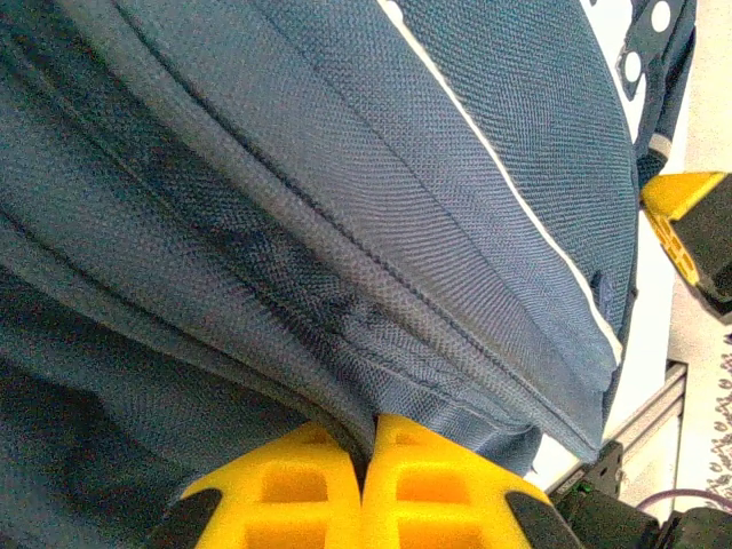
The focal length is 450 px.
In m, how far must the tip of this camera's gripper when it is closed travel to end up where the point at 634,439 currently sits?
0.537

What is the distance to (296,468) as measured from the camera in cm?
7.2

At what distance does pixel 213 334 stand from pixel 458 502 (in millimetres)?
45

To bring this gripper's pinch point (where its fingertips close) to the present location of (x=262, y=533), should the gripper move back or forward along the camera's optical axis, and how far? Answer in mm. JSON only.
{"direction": "back", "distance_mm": 34}

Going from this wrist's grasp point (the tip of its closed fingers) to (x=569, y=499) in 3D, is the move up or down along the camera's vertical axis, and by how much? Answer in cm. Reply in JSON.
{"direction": "down", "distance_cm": 16.2}

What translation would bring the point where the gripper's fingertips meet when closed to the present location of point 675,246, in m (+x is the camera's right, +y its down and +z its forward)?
(0.176, -0.052, 0.155)

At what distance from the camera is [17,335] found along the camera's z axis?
0.245ft

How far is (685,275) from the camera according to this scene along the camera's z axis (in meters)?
0.255

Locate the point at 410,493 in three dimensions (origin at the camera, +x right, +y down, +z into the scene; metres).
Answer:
(0.008, 0.035, 0.072)

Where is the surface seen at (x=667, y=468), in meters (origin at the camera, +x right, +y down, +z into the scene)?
(0.416, 0.256, 0.599)

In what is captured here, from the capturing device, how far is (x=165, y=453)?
0.088 metres

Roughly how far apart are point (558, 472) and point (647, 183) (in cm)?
26.4

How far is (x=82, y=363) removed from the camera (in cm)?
8.0

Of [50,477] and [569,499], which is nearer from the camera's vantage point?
[50,477]

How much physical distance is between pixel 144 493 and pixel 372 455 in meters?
0.048

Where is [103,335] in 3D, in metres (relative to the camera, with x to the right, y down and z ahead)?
(-0.046, 0.010, 0.080)

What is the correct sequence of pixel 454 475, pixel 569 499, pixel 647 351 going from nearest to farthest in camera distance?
pixel 454 475 < pixel 569 499 < pixel 647 351

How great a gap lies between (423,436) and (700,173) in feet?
0.824

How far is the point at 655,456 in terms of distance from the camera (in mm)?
565

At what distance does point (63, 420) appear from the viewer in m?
0.081

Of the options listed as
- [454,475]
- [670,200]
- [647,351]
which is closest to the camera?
[454,475]

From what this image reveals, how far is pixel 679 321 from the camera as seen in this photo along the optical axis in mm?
589

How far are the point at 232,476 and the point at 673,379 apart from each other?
26.37 inches

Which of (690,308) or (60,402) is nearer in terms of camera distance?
(60,402)

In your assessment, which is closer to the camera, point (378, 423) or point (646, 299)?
point (378, 423)

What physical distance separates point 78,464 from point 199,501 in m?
0.037

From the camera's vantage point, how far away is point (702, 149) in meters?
0.538
